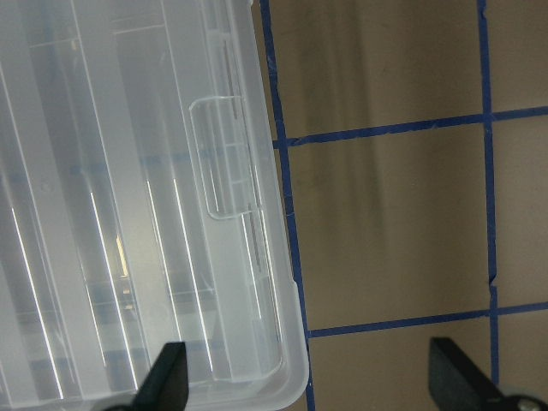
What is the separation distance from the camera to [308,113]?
455 mm

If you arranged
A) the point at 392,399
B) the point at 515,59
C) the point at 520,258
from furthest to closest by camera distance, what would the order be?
the point at 392,399
the point at 520,258
the point at 515,59

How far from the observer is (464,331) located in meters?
0.500

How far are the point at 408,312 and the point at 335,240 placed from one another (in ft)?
0.435

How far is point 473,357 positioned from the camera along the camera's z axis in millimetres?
506

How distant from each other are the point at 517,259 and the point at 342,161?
0.248 metres

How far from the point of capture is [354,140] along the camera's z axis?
0.461 m

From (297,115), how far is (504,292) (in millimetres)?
336

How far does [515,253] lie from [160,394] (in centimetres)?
49.2

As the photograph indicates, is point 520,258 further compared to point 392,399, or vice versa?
point 392,399

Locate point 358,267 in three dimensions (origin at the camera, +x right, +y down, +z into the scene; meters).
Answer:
(0.101, 0.076, 0.486)

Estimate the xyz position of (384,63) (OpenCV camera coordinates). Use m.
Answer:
(0.121, -0.159, 0.447)

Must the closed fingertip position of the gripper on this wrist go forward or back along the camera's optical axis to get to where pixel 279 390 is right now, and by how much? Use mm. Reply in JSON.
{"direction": "forward", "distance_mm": 164}

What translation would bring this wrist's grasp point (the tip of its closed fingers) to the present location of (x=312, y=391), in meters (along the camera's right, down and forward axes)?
(0.035, 0.182, 0.353)

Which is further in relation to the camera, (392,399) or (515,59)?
(392,399)

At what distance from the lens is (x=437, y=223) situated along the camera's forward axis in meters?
0.477

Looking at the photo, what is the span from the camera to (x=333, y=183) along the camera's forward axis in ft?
1.537

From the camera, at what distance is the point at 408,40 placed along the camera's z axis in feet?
1.454

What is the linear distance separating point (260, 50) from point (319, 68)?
6.9 centimetres

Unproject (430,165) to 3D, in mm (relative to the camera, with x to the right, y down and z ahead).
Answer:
(181, -47, 466)

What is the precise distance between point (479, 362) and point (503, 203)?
0.207m

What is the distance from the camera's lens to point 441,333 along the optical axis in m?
0.500

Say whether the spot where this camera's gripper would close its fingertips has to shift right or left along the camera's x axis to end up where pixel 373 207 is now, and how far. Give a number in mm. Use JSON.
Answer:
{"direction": "right", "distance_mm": 105}

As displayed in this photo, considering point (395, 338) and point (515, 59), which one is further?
point (395, 338)

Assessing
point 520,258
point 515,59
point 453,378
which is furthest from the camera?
point 520,258

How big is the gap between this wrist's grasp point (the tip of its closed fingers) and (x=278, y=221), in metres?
0.128

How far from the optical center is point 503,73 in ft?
1.474
